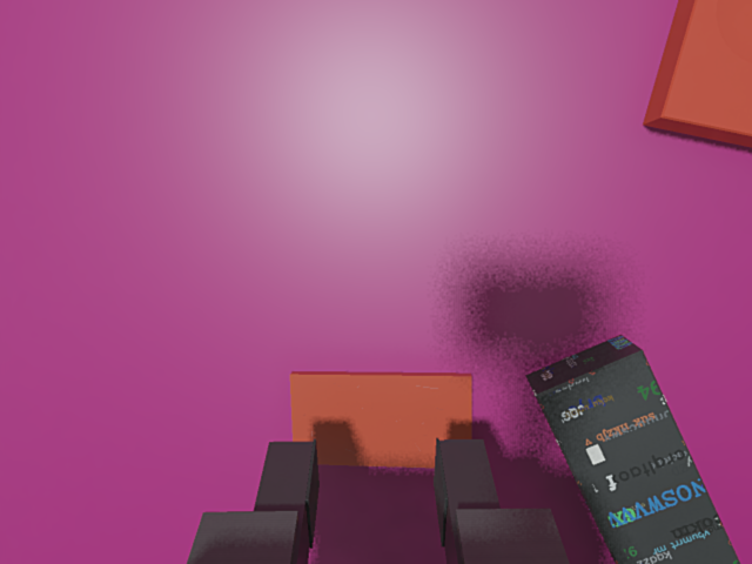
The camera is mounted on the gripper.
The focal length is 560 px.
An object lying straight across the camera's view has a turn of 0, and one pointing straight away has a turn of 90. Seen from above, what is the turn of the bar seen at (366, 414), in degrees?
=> 1
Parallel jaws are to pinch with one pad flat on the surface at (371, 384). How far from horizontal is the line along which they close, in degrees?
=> 90
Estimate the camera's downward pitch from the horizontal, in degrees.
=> 80
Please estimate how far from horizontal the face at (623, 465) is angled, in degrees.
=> 0
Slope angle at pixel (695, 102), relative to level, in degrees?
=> 0
